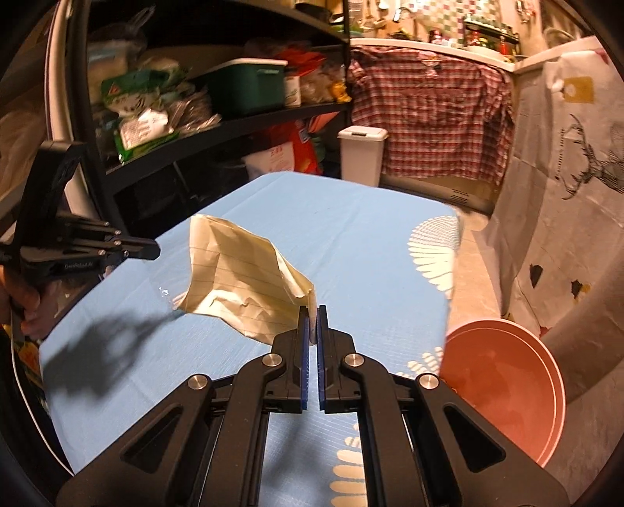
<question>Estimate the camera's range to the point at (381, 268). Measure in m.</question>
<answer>0.304 m</answer>
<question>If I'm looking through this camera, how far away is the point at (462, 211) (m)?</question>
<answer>1.062 m</answer>
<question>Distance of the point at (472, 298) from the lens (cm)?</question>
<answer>63.4 cm</answer>
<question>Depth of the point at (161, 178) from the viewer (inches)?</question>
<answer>19.6 in</answer>
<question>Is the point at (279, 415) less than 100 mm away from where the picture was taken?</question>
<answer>no</answer>
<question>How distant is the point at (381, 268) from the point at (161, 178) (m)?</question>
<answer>0.553 m</answer>
